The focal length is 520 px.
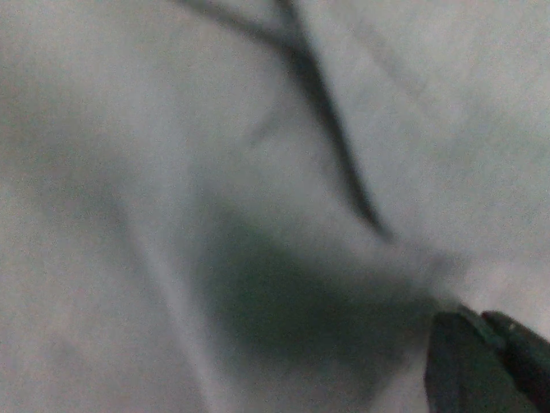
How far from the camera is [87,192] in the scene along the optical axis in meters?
0.131

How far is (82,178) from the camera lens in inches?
5.16

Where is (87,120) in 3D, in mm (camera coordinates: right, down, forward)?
(-46, -21, 129)

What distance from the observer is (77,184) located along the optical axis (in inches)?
5.17

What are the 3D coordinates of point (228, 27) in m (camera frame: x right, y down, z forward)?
(-0.011, -0.043, 0.127)

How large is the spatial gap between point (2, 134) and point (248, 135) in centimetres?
6.2

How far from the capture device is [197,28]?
127 mm

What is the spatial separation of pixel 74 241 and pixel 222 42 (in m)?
0.062

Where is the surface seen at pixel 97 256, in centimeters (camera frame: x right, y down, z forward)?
(-4.5, 1.3, 13.2)

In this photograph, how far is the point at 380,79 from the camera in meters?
0.123

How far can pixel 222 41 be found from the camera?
12.7cm

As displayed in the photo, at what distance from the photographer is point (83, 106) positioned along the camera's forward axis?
0.423 ft

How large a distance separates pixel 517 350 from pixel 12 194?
12.0 cm

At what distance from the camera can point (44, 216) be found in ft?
0.436

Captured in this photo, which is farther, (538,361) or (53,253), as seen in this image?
(53,253)

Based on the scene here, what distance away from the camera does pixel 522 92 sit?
122 millimetres

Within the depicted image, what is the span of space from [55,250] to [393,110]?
0.298 ft

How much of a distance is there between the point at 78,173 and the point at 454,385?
0.324 ft

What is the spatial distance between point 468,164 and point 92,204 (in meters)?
0.092
